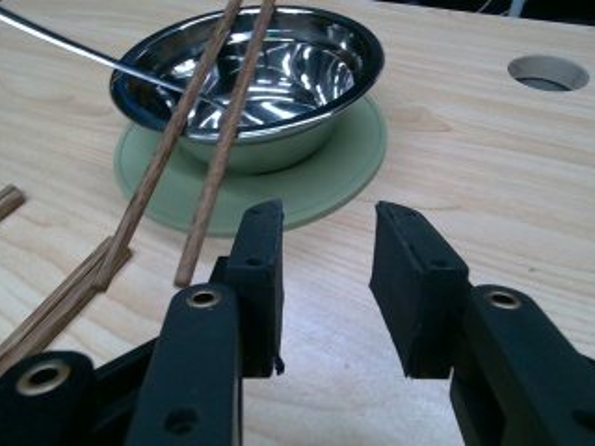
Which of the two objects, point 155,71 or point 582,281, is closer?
point 582,281

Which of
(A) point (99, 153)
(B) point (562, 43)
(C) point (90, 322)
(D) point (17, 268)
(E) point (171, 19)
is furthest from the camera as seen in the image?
(E) point (171, 19)

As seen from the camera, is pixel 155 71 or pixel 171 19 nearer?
pixel 155 71

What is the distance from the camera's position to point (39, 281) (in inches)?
7.23

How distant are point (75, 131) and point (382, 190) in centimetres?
20.3

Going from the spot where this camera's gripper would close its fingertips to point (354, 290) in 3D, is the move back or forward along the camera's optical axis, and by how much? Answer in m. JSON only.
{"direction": "forward", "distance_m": 0.057}

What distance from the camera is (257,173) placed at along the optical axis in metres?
0.211

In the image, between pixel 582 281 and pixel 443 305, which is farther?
pixel 582 281

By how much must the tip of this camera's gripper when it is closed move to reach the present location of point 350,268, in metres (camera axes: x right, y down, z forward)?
(0.015, 0.014, 0.065)

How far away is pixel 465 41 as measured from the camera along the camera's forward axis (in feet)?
1.021

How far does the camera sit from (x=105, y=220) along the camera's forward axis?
0.680 ft

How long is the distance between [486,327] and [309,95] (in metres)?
0.196

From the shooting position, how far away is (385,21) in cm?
34.5

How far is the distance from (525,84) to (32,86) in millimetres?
369

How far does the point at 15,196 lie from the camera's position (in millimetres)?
216

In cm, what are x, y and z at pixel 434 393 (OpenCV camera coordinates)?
(4.7, 5.9, 14.0)

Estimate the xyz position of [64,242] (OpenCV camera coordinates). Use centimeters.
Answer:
(-11.6, 1.0, 19.9)

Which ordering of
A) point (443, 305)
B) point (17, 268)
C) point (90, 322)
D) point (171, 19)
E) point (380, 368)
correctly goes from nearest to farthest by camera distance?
point (443, 305), point (380, 368), point (90, 322), point (17, 268), point (171, 19)

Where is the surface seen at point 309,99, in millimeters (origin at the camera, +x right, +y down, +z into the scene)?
(7, -72, 235)

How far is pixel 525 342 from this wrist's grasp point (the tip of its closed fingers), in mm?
60

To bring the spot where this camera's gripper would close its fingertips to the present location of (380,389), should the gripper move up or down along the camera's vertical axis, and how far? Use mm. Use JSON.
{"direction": "down", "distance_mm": 52}

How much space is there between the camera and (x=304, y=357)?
0.498ft

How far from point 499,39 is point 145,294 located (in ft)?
1.024

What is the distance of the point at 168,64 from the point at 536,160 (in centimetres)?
21.2

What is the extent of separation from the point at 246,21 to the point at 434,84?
130 mm

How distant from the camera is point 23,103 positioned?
29.5 centimetres

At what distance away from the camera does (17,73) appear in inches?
12.89
